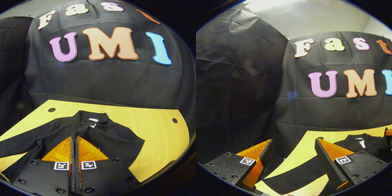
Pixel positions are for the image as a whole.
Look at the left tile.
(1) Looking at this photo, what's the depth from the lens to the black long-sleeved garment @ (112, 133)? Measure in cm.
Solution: ~35.0 cm
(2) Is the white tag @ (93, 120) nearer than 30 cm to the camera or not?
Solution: No
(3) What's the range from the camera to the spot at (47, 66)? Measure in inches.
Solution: ~26.7 in
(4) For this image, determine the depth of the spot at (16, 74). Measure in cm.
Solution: ~65.5 cm
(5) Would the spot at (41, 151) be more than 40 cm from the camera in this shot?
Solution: No
